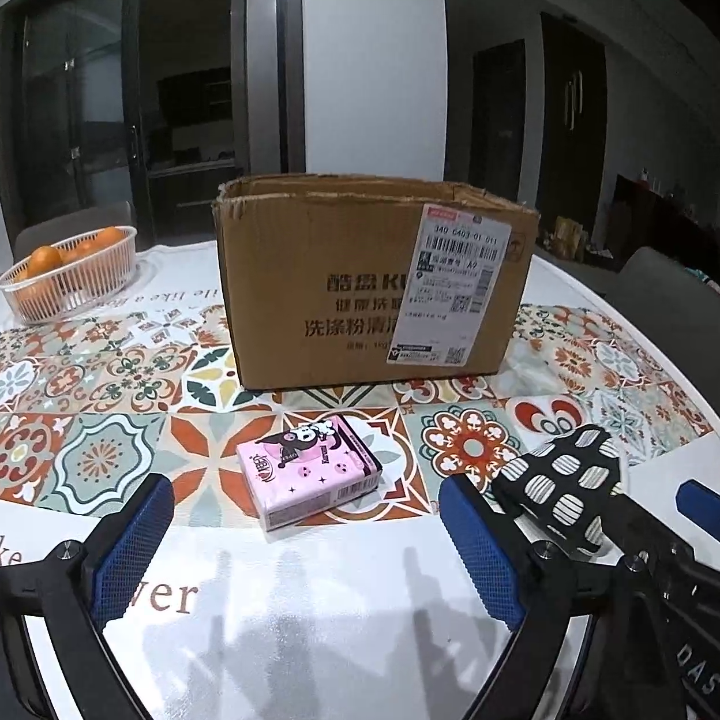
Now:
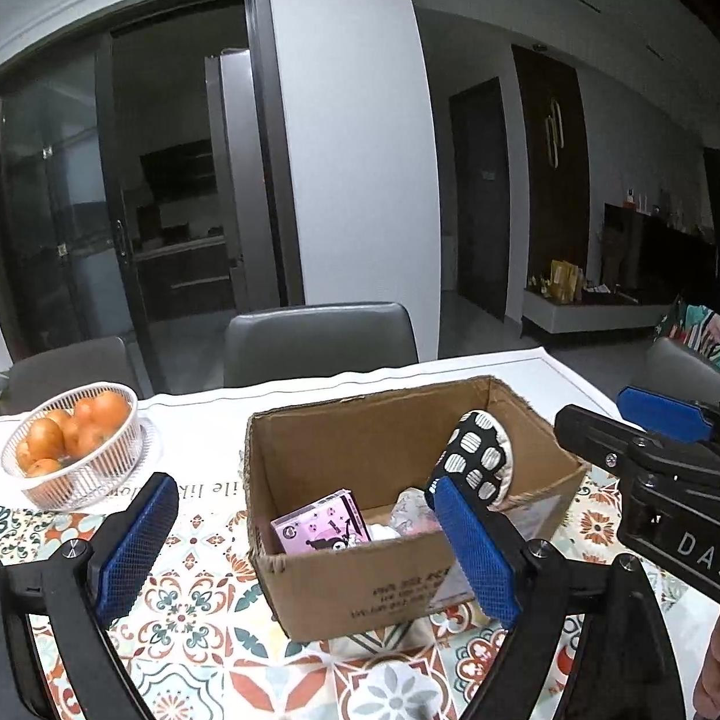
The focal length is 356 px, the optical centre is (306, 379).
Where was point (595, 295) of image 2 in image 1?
[597, 258]
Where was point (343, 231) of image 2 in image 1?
[349, 146]
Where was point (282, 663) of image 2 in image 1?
[229, 410]
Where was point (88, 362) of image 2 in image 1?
[94, 222]
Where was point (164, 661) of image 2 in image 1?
[108, 413]
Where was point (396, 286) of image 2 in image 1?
hidden
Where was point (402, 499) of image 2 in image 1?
hidden
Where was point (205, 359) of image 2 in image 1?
hidden
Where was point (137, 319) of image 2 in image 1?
[142, 219]
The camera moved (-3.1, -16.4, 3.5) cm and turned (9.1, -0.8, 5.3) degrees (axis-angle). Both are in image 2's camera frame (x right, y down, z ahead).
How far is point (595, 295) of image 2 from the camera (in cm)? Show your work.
Same point in image 1: (597, 258)
Lens distortion: too large to triangulate
Depth by eye ≈ 185.9 cm
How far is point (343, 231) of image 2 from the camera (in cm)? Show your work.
Same point in image 1: (349, 146)
Lens distortion: too large to triangulate
Depth by eye ≈ 126.8 cm
